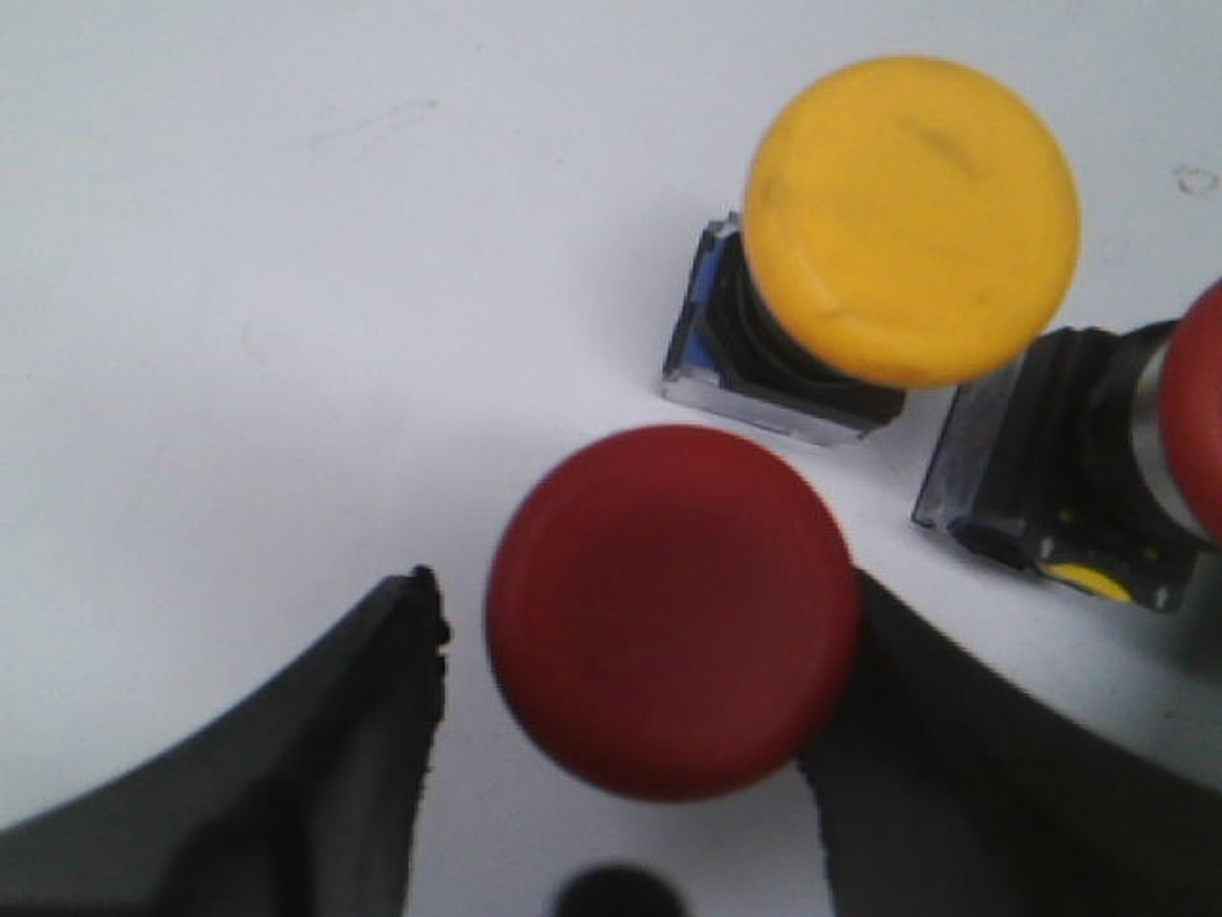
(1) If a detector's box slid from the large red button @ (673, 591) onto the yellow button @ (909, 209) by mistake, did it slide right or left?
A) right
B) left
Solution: A)
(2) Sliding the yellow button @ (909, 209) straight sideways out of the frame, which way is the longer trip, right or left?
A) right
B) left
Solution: B)
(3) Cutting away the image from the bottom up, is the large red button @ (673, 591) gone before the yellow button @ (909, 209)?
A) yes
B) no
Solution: A)
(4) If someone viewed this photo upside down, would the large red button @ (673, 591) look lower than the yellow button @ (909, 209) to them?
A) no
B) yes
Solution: A)
